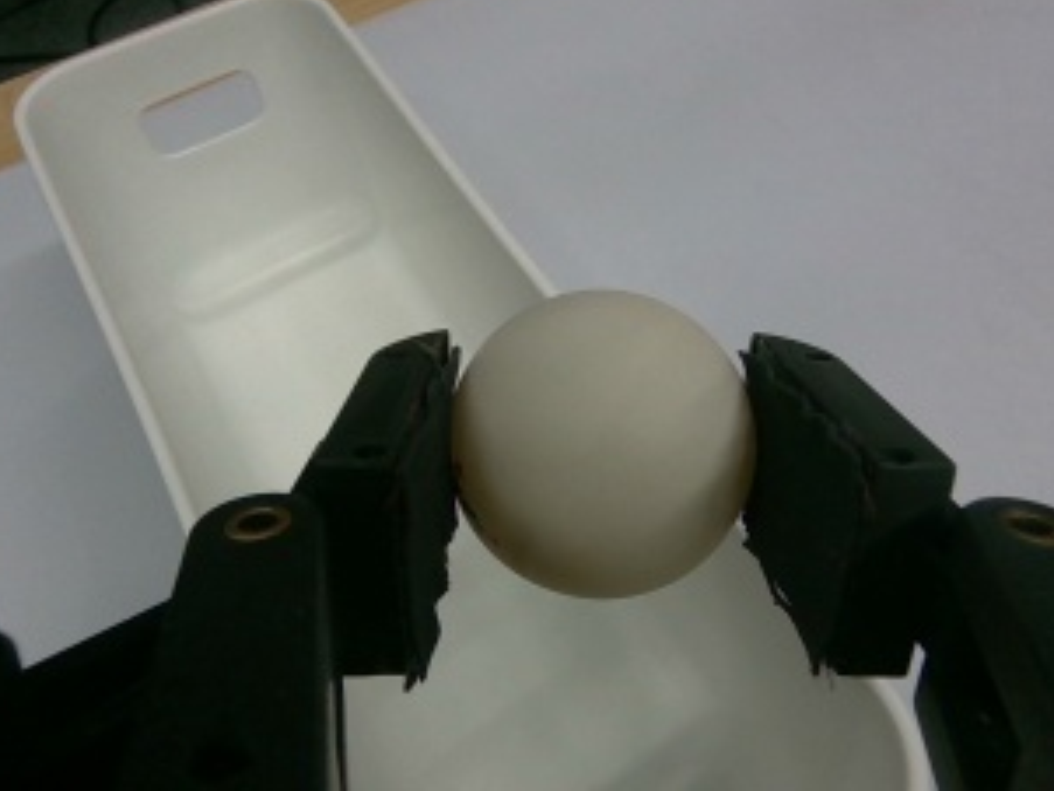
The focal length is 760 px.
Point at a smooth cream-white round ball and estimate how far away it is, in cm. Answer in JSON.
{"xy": [586, 512], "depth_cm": 8.8}
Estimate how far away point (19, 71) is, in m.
1.375
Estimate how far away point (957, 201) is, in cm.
31.0
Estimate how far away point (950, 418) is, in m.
0.261
